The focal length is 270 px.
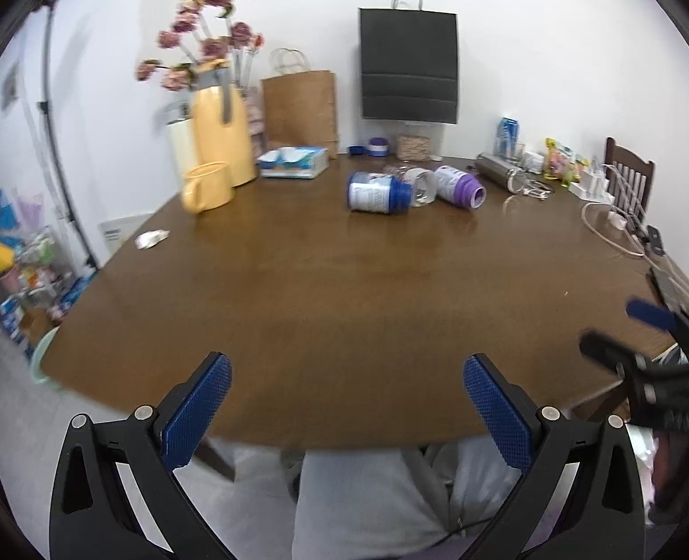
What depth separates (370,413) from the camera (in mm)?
188

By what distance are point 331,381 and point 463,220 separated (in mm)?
344

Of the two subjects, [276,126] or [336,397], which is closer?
[336,397]

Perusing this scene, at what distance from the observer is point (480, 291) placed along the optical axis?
0.28 m

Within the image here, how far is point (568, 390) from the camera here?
17.4 cm

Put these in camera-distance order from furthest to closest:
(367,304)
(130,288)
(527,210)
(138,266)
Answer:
1. (527,210)
2. (138,266)
3. (130,288)
4. (367,304)

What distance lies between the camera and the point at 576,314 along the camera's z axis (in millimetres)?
244

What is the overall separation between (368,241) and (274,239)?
0.13m

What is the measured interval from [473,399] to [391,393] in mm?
114

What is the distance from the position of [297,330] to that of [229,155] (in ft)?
1.54

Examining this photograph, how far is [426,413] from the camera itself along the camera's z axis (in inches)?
7.24

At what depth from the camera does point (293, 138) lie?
69.2cm

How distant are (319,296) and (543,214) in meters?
0.50

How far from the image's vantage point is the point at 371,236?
0.38m

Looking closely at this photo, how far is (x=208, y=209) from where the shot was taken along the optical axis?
0.48m

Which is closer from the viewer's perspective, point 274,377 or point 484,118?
point 274,377

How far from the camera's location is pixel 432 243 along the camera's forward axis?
0.36 m

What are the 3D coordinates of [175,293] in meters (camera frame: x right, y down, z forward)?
(-0.212, 0.017, 0.297)

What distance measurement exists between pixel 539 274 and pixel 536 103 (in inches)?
29.63

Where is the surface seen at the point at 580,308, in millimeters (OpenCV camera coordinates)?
(297, 38, 249)

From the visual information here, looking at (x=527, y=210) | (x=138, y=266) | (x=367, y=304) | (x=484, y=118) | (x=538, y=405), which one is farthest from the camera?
(x=484, y=118)

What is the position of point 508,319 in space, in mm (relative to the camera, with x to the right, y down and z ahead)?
(172, 42, 251)
